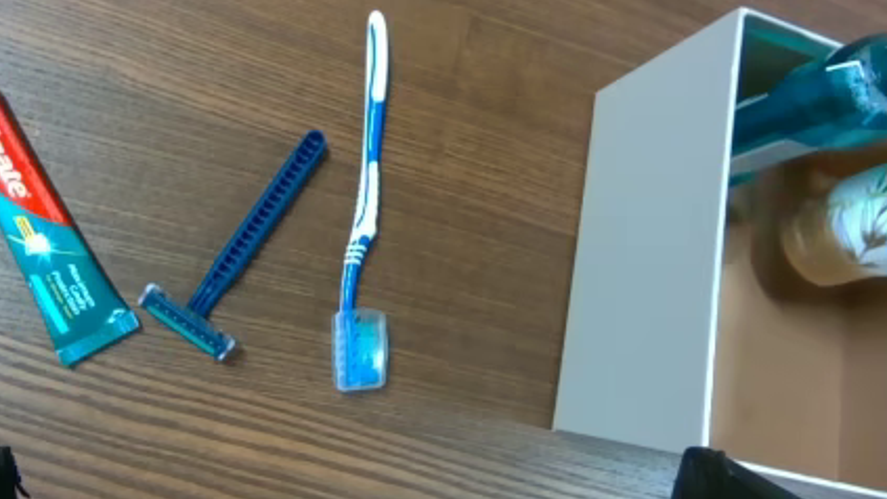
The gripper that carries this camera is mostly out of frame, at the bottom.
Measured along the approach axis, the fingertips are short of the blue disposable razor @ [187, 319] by 18 centimetres.
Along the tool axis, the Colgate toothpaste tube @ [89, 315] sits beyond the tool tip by 17 centimetres.
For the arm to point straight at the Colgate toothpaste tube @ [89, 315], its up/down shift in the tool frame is 8 centimetres down.
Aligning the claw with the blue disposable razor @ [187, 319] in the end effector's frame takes 7 centimetres left and 9 centimetres down.
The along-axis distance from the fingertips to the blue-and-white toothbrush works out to 20 centimetres.
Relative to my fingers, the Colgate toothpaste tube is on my left.
